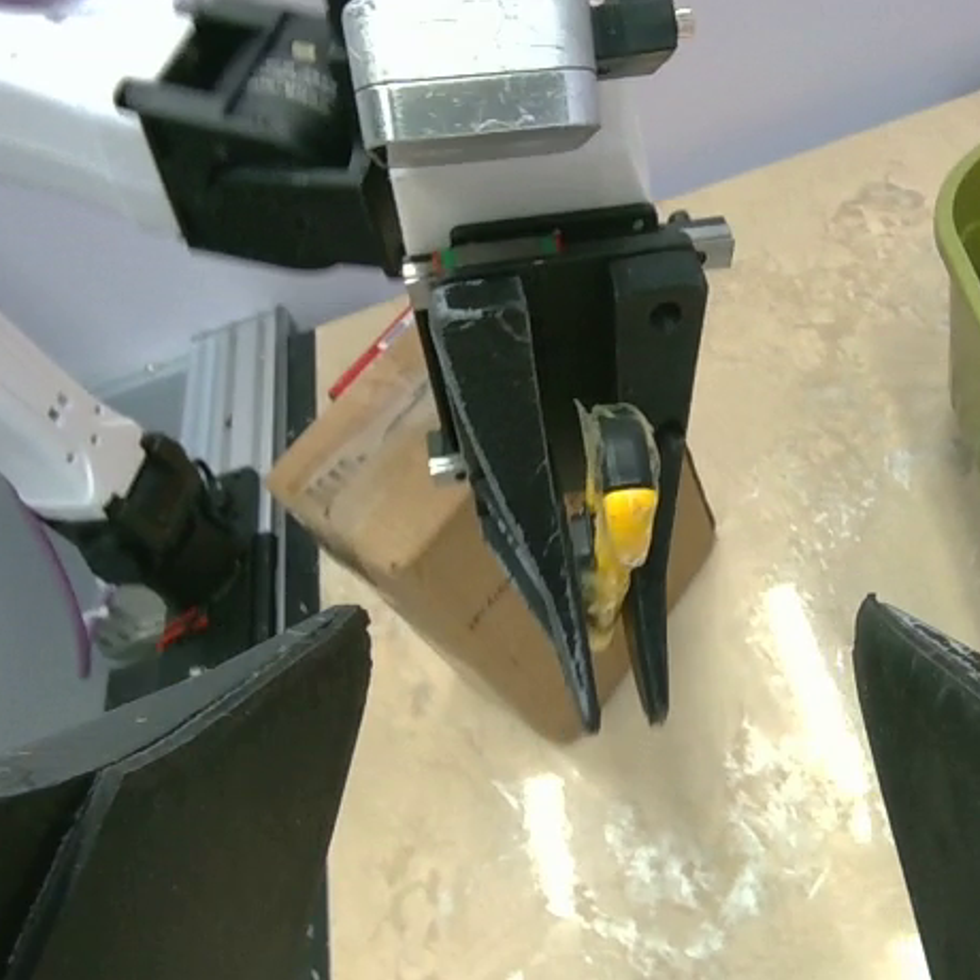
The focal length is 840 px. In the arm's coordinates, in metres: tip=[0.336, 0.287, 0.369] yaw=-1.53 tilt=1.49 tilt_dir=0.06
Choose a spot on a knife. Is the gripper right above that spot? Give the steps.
Knife: pixel (623, 523)
Going straight down, the gripper lands at: (771, 933)
Gap right in the image ≈ 0.005 m (as if seen from straight overhead; perspective puts the point's pixel left of the landing spot)
Gap up in the image ≈ 0.015 m
Image right, in the arm's axes = (cos(yaw), sin(yaw)) = (cos(-1.53), sin(-1.53)) = (0.041, -0.999)
Image up, in the arm's axes = (-sin(yaw), cos(yaw)) = (0.999, 0.041)
Move = gap right × image right + gap up × image up = 0.005 × (0.041, -0.999) + 0.015 × (0.999, 0.041) = (0.015, -0.004) m
Goal = tip + move = (0.336, 0.287) + (0.015, -0.004) = (0.351, 0.283) m
Distance to move = √(0.015² + (-0.004)²) = 0.016 m
Lined up (within 0.02 m)? 0.016 < 0.02, so yes
